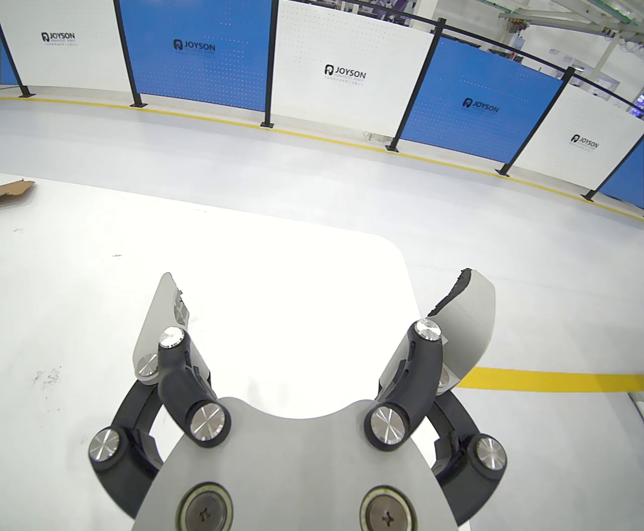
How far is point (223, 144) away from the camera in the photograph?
206.5cm

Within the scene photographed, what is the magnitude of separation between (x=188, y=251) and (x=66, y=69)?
136.28 inches

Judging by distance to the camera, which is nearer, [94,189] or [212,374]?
[212,374]

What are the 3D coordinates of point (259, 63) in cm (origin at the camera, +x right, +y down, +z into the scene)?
(-42.1, -180.1, 215.4)

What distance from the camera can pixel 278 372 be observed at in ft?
0.845

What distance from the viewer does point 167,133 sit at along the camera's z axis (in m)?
2.073

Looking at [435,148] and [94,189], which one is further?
[435,148]

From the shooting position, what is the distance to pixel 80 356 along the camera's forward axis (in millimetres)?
241

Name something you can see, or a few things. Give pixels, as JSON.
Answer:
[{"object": "carton", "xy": [15, 190]}]

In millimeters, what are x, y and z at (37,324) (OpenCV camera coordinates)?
(-296, 72, 255)

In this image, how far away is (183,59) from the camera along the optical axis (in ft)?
7.094

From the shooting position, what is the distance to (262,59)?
2.133 metres

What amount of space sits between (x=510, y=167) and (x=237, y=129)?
10.693ft

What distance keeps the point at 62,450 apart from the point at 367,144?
2.954m

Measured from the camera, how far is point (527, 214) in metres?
2.209

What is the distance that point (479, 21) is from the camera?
8.594ft

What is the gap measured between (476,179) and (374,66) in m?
1.605

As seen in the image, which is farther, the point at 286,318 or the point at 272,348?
the point at 286,318
